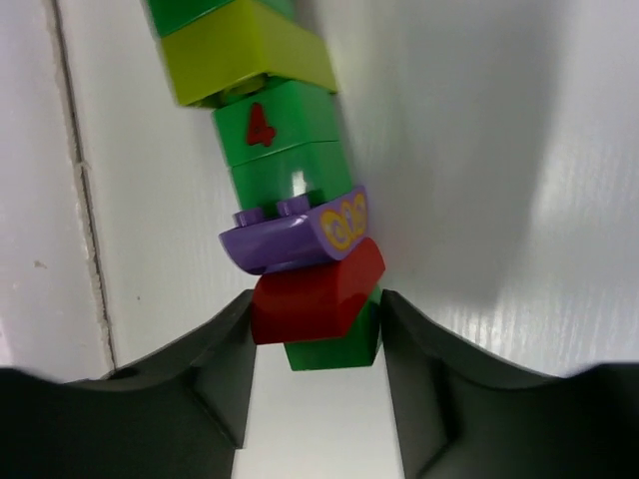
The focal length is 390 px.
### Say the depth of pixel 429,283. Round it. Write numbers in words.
seventeen centimetres

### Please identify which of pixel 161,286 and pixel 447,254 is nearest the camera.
pixel 447,254

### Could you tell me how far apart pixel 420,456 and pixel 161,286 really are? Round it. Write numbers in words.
seventeen centimetres

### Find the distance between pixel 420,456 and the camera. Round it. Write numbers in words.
nine centimetres

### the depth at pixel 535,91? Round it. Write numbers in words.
thirteen centimetres

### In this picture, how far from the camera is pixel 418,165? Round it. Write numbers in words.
fifteen centimetres

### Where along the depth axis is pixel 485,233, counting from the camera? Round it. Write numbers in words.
fifteen centimetres

